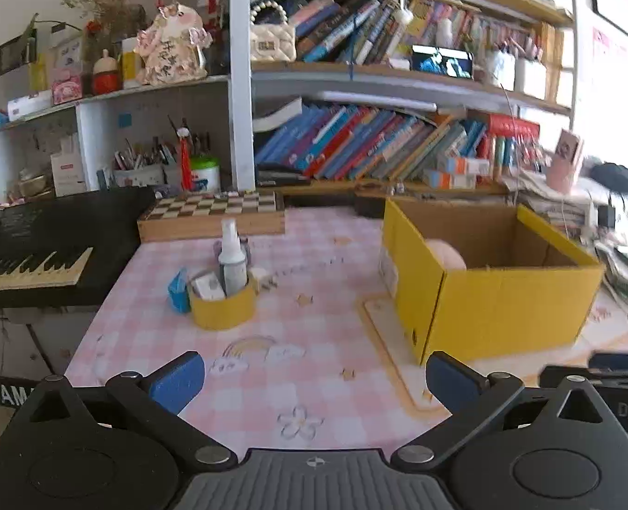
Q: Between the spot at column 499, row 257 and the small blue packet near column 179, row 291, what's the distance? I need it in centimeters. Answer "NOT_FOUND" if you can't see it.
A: 49.9 cm
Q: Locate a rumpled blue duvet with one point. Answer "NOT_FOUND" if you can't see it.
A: NOT_FOUND
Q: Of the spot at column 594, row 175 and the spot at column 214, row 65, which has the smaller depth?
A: The spot at column 214, row 65
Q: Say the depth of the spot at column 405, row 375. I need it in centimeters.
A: 33.7 cm
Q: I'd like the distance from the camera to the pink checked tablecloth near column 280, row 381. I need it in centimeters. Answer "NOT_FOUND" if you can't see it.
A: 33.0 cm
